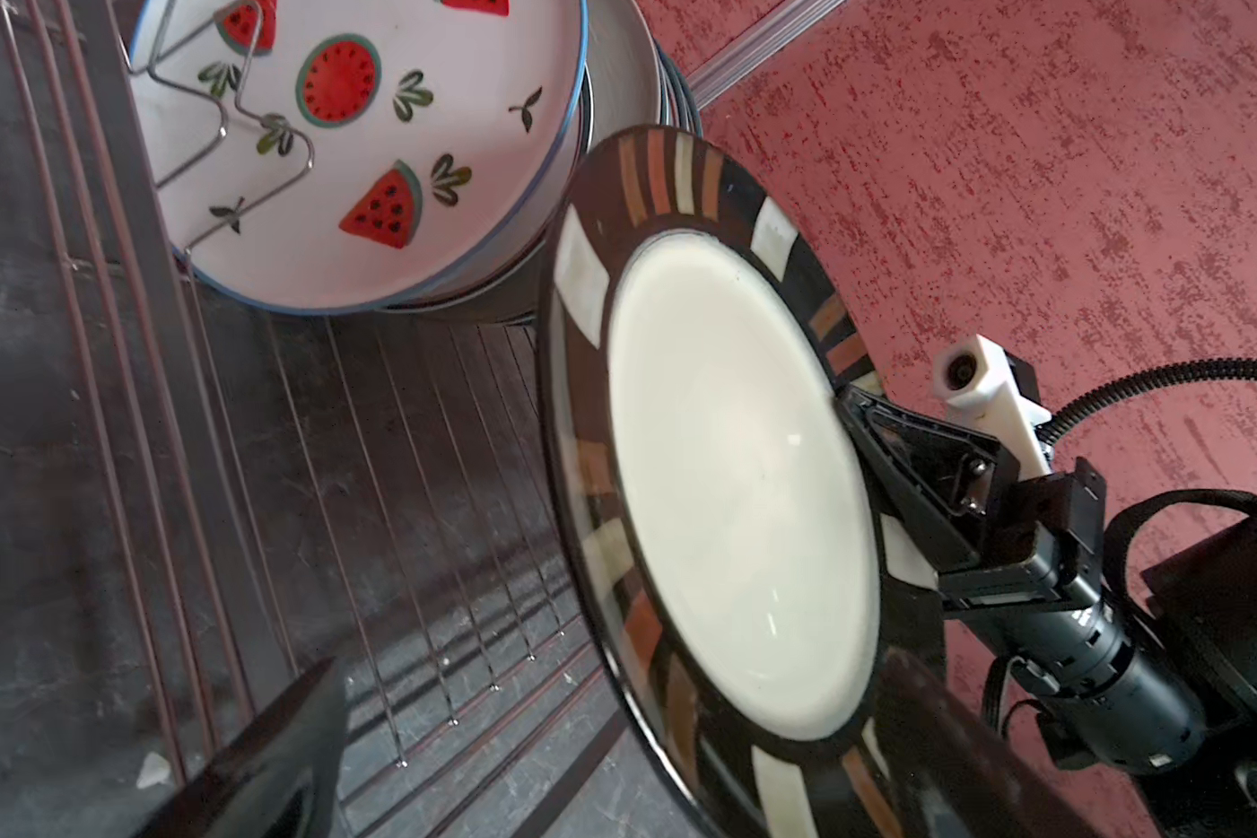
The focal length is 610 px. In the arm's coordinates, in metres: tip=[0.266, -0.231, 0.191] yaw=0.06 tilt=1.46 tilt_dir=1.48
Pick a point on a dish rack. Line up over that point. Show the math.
Dish rack: pixel (409, 462)
Spot straight below the gripper: below the image
Offset right in the image ~ 0.058 m
Offset up in the image ~ 0.186 m
Image right, in the arm's axes = (cos(yaw), sin(yaw)) = (cos(0.06), sin(0.06)) = (0.998, 0.060)
Image up, in the arm's axes = (-sin(yaw), cos(yaw)) = (-0.060, 0.998)
Move = offset right * image right + offset up * image up = 0.058 * (0.998, 0.060) + 0.186 * (-0.060, 0.998) = (0.047, 0.189) m
Goal = tip + move = (0.266, -0.231) + (0.047, 0.189) = (0.313, -0.042) m
Length of the move = sqrt(0.047**2 + 0.189**2) = 0.195 m
Lined up already (within 0.02 m)? 0.195 >= 0.02, so no
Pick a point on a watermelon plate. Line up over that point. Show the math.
Watermelon plate: pixel (362, 61)
Spot straight below the gripper: below the image
Offset right in the image ~ -0.086 m
Offset up in the image ~ 0.238 m
Image right, in the arm's axes = (cos(yaw), sin(yaw)) = (cos(0.06), sin(0.06)) = (0.998, 0.060)
Image up, in the arm's axes = (-sin(yaw), cos(yaw)) = (-0.060, 0.998)
Move = offset right * image right + offset up * image up = -0.086 * (0.998, 0.060) + 0.238 * (-0.060, 0.998) = (-0.100, 0.232) m
Goal = tip + move = (0.266, -0.231) + (-0.100, 0.232) = (0.166, 0.001) m
Length of the move = sqrt((-0.100)**2 + 0.232**2) = 0.253 m
Lined up already (within 0.02 m)? 0.253 >= 0.02, so no
